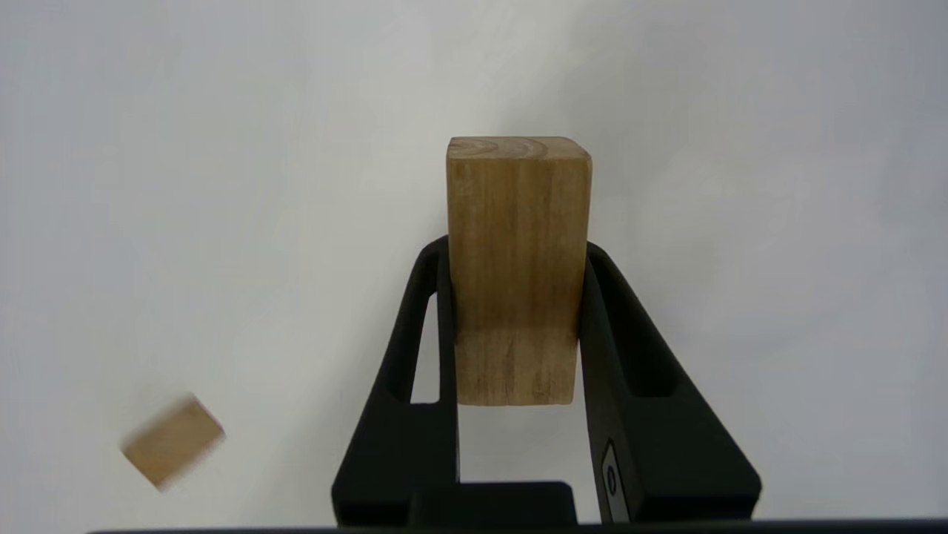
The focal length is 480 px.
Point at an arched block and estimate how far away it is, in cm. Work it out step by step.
Pixel: (518, 267)
Edge pixels: (450, 271), (584, 271)
Size in pixels = 584 - 450 = 134 px
Physical size ~ 2.8 cm
Distance = focal length * physical size / size in pixels = 480 * 2.8 / 134 = 10.0 cm
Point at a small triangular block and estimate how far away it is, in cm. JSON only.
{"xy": [172, 441], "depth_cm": 22.2}
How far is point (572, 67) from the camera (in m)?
0.174
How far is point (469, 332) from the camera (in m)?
0.107
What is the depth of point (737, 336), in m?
0.204
